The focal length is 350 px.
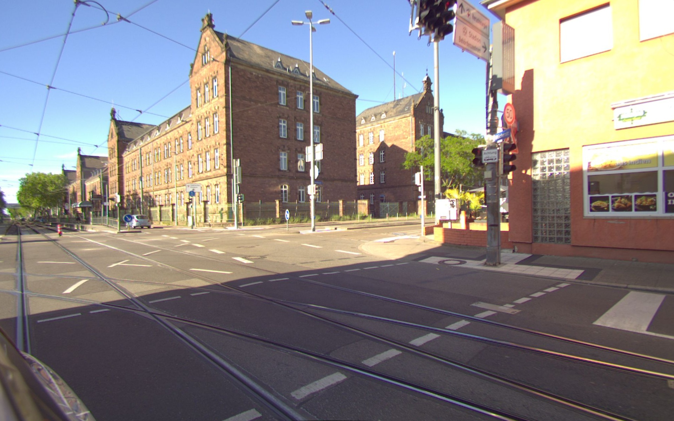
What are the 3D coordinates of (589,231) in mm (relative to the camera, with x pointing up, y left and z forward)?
(-567, -6747, 9181)

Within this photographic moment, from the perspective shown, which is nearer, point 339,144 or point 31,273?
point 31,273

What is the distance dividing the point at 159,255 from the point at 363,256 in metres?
7.30

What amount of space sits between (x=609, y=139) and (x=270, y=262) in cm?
952

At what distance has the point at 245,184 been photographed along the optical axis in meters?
38.1

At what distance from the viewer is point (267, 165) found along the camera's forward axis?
4009 centimetres

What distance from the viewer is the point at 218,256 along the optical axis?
38.9ft

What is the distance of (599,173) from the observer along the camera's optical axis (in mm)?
9076

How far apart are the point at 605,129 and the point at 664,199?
2.05m

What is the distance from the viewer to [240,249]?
14.3 metres

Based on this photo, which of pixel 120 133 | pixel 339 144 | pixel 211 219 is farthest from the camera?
pixel 120 133

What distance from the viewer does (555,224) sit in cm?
996

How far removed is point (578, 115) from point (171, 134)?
175 feet

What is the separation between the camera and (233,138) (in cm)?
3734

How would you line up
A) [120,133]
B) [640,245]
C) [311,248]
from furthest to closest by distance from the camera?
[120,133] > [311,248] > [640,245]

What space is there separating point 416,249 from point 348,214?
36.1 meters

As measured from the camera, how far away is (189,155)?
47.5 meters

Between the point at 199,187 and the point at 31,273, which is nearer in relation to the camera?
the point at 31,273

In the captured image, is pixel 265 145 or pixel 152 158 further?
pixel 152 158

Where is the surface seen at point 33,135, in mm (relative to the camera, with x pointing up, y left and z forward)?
(3388, 14059, 16508)

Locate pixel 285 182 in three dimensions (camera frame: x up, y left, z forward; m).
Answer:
(3.12, 5.49, 41.70)

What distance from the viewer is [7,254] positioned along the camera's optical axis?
1439 centimetres

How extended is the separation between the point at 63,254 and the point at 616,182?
21.4 meters
